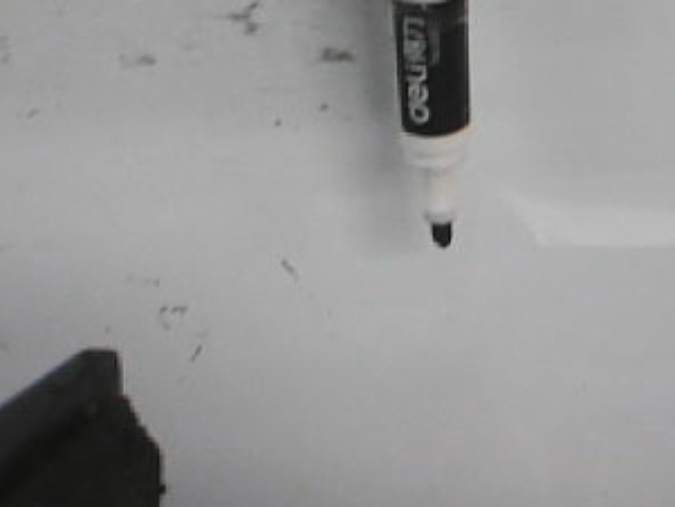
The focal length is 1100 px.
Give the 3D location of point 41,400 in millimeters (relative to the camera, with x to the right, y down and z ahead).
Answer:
(-26, 13, 101)

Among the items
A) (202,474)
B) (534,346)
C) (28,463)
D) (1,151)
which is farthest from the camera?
(202,474)

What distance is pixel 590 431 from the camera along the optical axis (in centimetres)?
29.2

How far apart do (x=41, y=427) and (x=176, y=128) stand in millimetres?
150

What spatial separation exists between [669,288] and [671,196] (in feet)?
0.090

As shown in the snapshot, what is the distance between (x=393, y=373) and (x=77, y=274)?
0.261 ft

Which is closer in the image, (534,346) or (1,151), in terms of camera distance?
(1,151)

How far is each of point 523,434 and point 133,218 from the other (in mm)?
117

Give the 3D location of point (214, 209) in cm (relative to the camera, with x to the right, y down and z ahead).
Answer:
(-2.7, -1.0, 25.2)

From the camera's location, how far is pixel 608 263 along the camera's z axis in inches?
10.14

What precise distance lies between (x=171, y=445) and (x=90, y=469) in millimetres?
198

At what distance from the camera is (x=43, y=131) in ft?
0.792

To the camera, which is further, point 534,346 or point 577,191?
point 534,346

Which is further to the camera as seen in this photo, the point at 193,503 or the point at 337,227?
the point at 193,503

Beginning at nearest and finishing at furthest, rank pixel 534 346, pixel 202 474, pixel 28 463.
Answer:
pixel 28 463 < pixel 534 346 < pixel 202 474

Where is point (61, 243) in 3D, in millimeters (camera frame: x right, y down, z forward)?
(-61, -3, 258)

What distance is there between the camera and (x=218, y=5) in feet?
0.732

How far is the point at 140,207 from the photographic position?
25.2 centimetres

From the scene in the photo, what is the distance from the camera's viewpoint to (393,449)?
29.6 cm

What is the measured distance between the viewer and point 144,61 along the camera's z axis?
23.1 centimetres

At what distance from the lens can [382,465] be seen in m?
0.299

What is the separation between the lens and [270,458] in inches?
11.69

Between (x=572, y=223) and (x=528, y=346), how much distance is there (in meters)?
0.039
